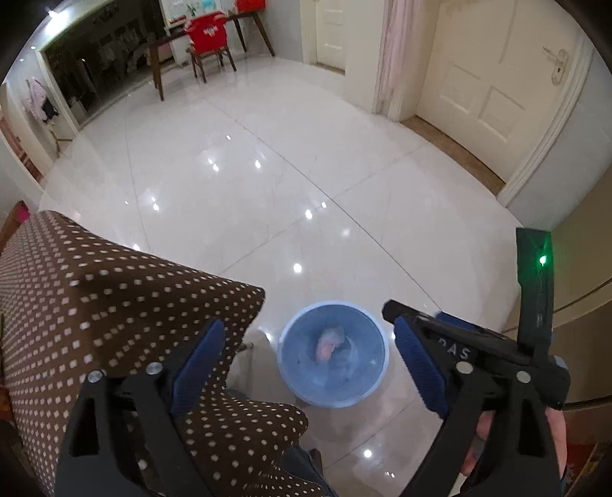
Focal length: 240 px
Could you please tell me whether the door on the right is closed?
Yes, the door on the right is closed.
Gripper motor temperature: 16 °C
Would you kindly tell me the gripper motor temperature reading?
The gripper motor temperature is 16 °C.
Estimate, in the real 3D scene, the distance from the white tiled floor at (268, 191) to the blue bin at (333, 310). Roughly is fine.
Measured in 3D, the distance from the white tiled floor at (268, 191) to the blue bin at (333, 310) is 67 cm.
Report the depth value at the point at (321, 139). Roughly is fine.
In this image, the depth of the point at (321, 139) is roughly 118 cm.
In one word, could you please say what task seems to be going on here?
Tidying
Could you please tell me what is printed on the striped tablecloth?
It's dotted, not striped.
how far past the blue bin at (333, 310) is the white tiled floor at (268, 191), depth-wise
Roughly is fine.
The depth gap between the blue bin at (333, 310) and the farther white tiled floor at (268, 191) is 47 cm.
